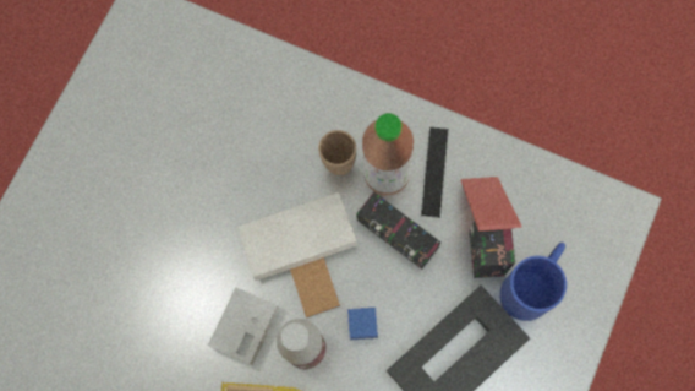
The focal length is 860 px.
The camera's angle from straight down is 15°.
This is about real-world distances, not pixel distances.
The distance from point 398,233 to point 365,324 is 12.2 centimeters.
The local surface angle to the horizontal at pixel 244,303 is 0°.
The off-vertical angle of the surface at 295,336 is 90°.
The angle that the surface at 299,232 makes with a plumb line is 78°.
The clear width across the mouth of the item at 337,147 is 4.3 centimeters.
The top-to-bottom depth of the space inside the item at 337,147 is 6.2 centimeters.
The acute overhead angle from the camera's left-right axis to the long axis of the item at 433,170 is 83°.
